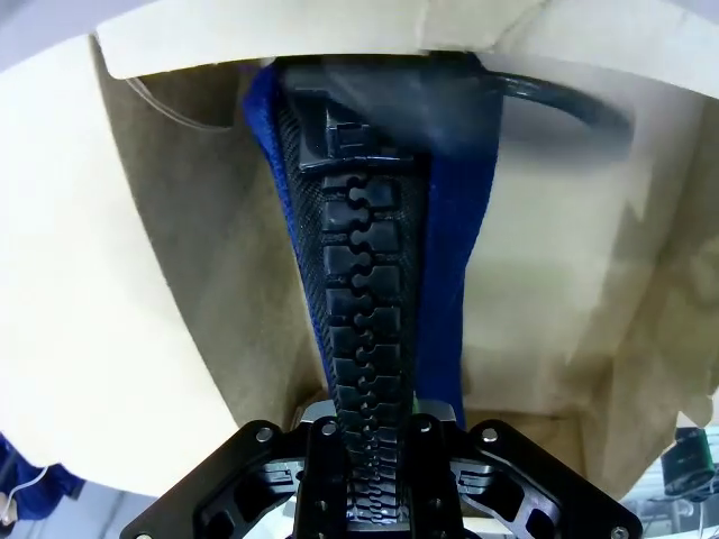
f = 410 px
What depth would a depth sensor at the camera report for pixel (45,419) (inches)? 6.6 in
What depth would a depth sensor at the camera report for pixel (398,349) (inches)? 3.2 in
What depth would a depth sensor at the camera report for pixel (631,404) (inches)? 6.3 in
